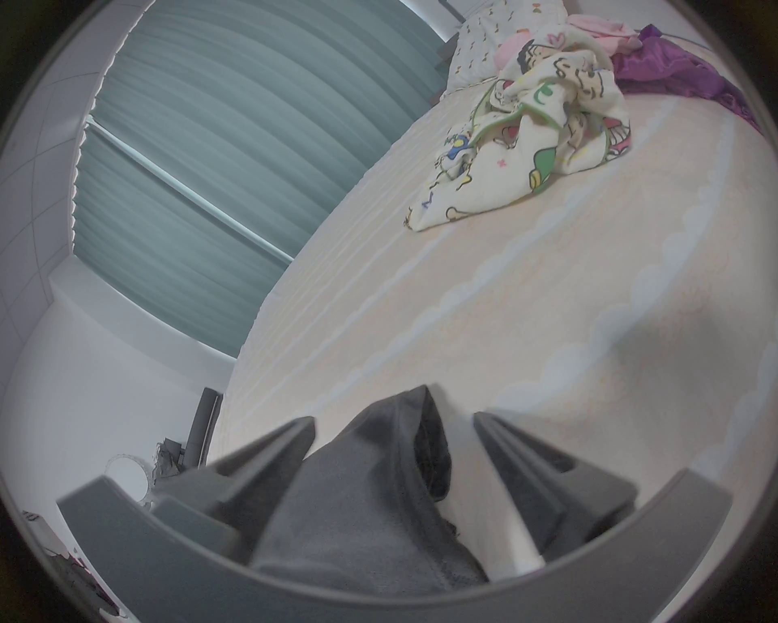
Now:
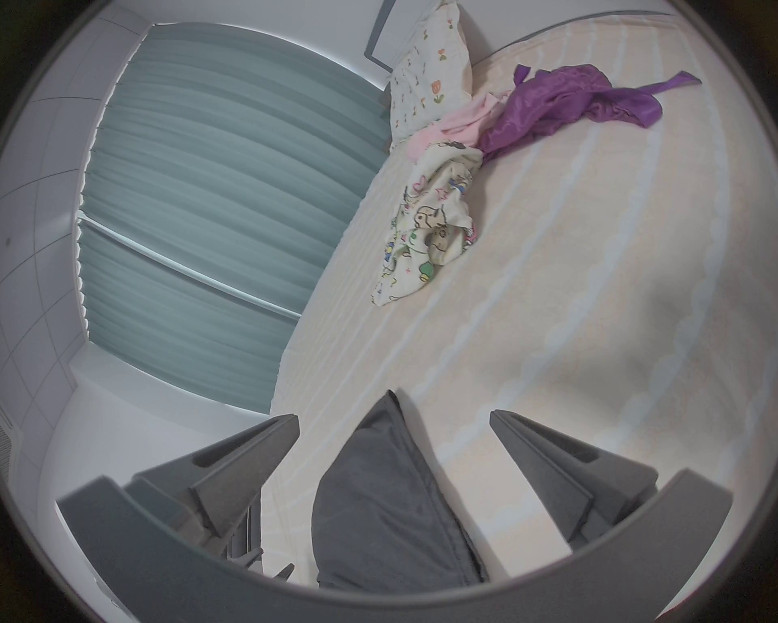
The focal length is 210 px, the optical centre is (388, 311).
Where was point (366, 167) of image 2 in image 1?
[406, 114]
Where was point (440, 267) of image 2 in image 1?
[561, 175]
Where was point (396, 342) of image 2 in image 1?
[455, 285]
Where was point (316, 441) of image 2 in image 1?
[271, 419]
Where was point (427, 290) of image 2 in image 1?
[534, 205]
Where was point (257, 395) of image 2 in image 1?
[230, 337]
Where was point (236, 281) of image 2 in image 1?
[231, 209]
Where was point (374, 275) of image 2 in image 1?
[410, 197]
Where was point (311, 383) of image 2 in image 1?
[284, 335]
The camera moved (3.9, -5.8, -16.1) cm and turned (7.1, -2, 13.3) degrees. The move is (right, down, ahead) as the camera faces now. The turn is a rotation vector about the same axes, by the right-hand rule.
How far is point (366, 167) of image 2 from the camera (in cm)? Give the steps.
In image 1: (406, 114)
Lens distortion: too large to triangulate
Depth ~ 128.4 cm
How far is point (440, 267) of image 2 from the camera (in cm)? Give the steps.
In image 1: (561, 175)
Lens distortion: too large to triangulate
Depth ~ 29.0 cm
